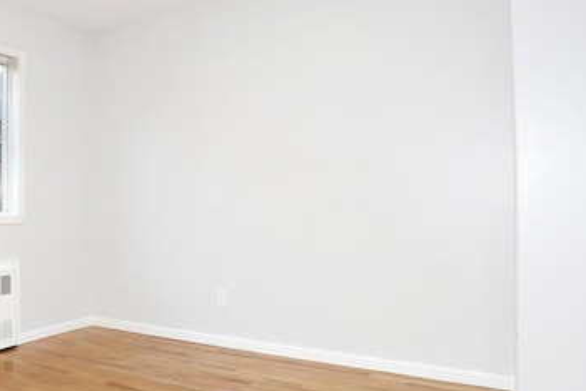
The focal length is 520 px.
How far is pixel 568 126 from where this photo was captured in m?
2.78

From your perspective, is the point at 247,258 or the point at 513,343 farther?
the point at 247,258

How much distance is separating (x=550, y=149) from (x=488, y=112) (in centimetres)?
69

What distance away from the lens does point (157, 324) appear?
4.47 metres

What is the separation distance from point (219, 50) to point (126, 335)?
257 centimetres

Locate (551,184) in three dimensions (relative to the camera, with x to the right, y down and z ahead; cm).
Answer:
(123, -5, 280)

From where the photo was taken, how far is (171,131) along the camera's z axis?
14.6 ft

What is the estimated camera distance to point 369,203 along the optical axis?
3.71 meters

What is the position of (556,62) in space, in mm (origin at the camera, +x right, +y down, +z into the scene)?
(1254, -642, 2814)

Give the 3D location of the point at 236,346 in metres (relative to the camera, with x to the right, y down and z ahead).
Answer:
(-0.46, 1.20, 4.11)

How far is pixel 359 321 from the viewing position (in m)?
3.72

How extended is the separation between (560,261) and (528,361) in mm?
526

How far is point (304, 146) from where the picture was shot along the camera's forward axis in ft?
12.8

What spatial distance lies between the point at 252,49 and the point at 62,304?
109 inches

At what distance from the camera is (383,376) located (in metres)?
3.53

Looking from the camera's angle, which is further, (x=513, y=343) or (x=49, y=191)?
(x=49, y=191)

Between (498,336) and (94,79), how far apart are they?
3994 mm

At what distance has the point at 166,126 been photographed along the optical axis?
4483mm

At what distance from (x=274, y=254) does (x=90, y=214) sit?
1.98m

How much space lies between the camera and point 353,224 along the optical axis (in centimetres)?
375
